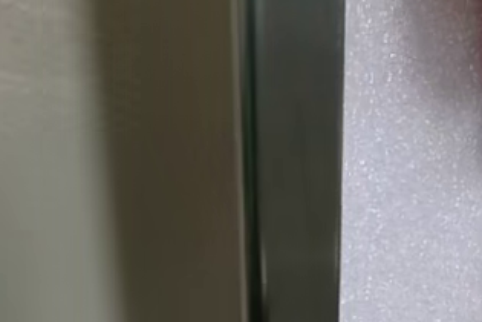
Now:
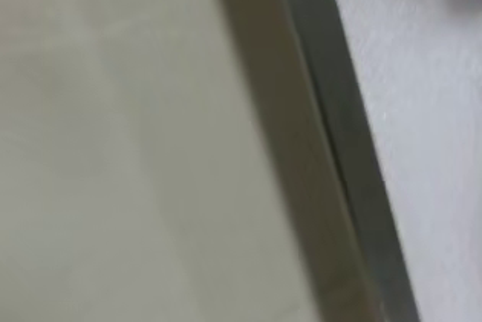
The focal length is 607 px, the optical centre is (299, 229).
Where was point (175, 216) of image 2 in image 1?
out of view
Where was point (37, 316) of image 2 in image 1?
out of view
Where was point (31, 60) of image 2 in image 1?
out of view
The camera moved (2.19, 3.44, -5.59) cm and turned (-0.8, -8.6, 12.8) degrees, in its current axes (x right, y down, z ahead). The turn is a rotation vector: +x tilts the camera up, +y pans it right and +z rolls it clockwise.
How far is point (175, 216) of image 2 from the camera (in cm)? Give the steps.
Same point in image 1: out of view, so can't triangulate
Depth by eye ≈ 16.7 cm
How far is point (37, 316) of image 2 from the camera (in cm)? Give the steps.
Same point in image 1: out of view, so can't triangulate
Depth by eye ≈ 15.3 cm
